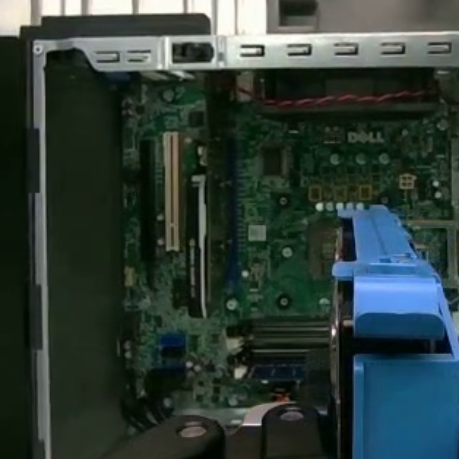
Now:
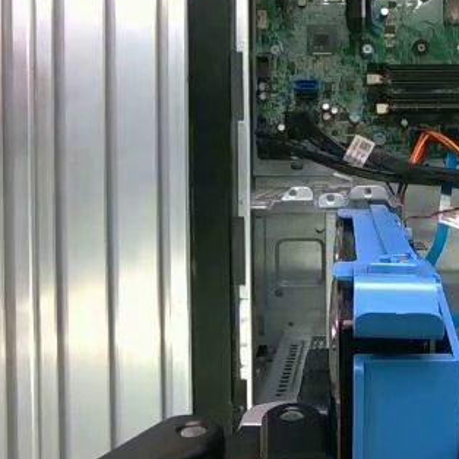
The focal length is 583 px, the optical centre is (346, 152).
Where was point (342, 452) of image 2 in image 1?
on the gripper
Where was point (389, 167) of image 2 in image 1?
out of view
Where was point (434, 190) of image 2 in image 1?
hidden
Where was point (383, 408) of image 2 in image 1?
moved
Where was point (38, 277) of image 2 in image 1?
out of view
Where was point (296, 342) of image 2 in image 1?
out of view
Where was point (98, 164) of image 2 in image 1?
out of view
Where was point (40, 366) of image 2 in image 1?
out of view
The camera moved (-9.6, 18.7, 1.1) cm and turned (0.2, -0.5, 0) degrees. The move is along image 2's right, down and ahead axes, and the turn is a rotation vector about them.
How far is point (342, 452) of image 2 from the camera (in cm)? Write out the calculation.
In image 1: it moves with the camera, so can't triangulate
Depth by eye ≈ 11.6 cm
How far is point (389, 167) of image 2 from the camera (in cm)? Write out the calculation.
In image 1: out of view, so can't triangulate
Depth by eye ≈ 35.2 cm
